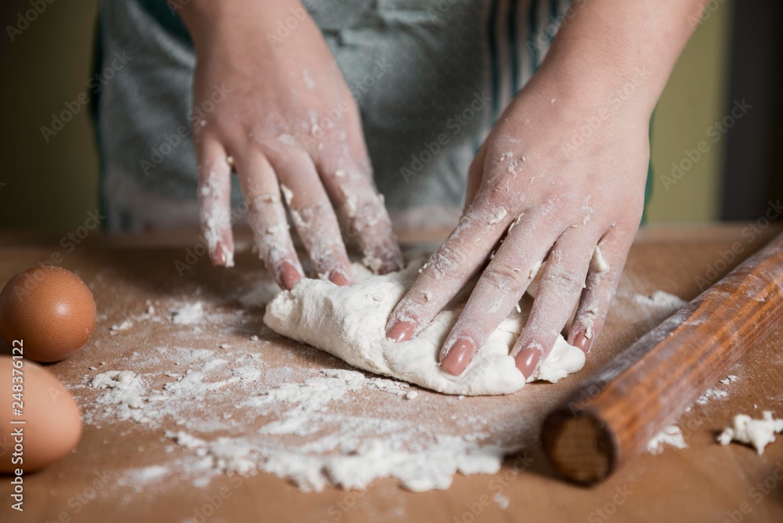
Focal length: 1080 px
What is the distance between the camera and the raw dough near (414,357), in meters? Estimated at 0.469 meters.
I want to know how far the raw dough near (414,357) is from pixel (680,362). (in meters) I get 0.114 meters.
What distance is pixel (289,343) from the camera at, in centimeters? I'd say 52.1 centimeters.
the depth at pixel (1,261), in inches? 24.9 inches.
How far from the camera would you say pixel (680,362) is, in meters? Maybe 0.418 meters.
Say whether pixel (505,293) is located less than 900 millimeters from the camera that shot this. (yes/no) Yes
